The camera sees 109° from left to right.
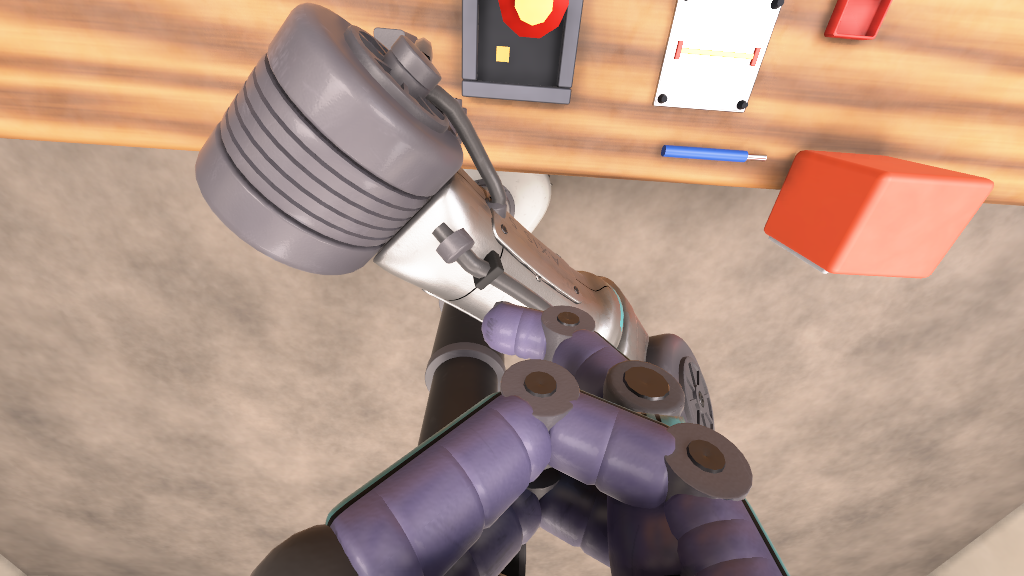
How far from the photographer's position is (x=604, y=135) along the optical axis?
20.64 inches

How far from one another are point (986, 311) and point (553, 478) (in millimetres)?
2816

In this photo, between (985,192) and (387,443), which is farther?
(387,443)

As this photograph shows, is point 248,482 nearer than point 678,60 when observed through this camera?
No

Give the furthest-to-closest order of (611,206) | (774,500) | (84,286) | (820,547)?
(820,547), (774,500), (84,286), (611,206)

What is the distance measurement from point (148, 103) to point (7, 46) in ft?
0.501

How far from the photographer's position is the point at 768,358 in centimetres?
187.6

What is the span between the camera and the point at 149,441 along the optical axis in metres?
2.078

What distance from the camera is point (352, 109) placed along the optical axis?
3.59 inches

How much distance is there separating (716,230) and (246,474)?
2.891 m

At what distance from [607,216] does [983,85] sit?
3.302 feet

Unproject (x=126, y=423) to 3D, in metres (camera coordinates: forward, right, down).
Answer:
(2.001, -2.077, 0.730)

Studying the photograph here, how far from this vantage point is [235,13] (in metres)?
0.445

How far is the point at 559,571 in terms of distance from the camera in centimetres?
296.8

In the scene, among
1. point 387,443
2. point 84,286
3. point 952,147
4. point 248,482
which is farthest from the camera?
point 248,482

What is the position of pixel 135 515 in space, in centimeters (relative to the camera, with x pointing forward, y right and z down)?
(243.6, -247.0, 149.2)

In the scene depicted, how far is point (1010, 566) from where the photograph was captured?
2669mm

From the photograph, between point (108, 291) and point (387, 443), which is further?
point (387, 443)

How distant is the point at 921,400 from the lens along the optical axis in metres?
2.060

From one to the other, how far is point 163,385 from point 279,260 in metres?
2.485

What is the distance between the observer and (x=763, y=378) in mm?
1946

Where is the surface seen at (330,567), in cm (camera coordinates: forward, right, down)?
(3.3, -1.6, 2.5)

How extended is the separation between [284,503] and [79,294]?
1.638 m
